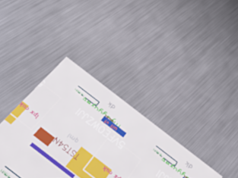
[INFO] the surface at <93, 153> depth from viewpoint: 38.6 centimeters.
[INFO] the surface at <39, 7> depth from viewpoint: 43.1 centimeters.
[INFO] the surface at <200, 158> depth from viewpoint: 40.8 centimeters.
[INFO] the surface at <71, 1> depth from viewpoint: 44.3 centimeters.
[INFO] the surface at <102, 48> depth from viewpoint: 43.0 centimeters.
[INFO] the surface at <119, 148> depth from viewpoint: 39.3 centimeters.
